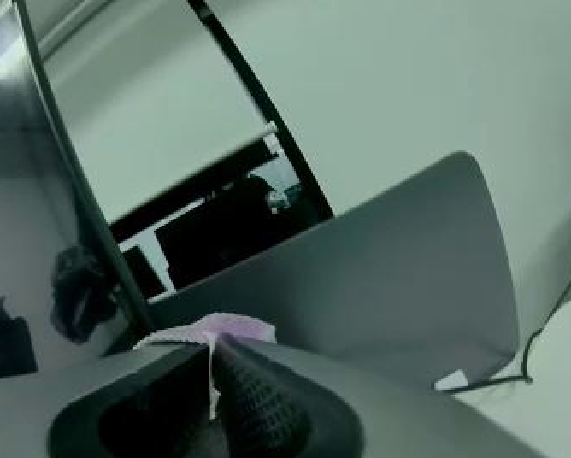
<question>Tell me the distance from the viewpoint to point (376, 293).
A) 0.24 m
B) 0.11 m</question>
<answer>A)</answer>
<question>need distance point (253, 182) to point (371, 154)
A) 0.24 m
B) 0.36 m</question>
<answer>A)</answer>
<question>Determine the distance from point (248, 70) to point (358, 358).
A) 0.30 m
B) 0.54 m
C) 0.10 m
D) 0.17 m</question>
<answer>B)</answer>
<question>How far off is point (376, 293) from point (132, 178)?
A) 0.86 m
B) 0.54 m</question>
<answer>B)</answer>
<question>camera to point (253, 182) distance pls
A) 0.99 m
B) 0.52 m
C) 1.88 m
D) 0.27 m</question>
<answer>B)</answer>
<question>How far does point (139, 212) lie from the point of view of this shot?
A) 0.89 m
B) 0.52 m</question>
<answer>B)</answer>
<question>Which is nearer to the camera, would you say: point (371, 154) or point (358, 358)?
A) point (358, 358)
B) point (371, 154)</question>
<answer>A)</answer>
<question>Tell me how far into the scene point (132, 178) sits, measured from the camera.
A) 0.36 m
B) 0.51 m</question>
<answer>B)</answer>
